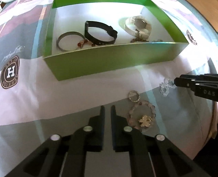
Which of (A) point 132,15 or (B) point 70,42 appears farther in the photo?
(A) point 132,15

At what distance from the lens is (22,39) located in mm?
186

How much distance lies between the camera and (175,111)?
189 mm

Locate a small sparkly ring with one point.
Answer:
(134, 96)

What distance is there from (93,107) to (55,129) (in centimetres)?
7.4

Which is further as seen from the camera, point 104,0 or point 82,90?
point 104,0

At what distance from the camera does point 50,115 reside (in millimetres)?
151

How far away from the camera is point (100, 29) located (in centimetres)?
22.8

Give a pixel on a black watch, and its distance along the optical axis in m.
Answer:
(100, 33), 0.223 m

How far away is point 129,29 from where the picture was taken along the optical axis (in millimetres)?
224

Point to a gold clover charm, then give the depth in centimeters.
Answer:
(143, 117), 16.9 centimeters

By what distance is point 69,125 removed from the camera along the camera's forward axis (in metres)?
0.152

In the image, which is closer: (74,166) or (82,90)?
(74,166)

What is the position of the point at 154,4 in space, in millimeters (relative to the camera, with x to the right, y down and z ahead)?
(135, -243, 211)

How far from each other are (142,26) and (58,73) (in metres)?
0.236

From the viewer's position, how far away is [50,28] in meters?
0.144

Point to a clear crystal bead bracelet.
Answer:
(165,87)

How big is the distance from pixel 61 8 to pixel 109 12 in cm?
14.4

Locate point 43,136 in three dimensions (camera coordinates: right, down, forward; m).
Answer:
(-0.107, 0.081, 0.137)

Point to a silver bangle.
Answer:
[69, 40]

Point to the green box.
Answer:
(107, 62)

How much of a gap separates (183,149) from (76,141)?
23.7cm

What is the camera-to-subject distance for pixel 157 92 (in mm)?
195
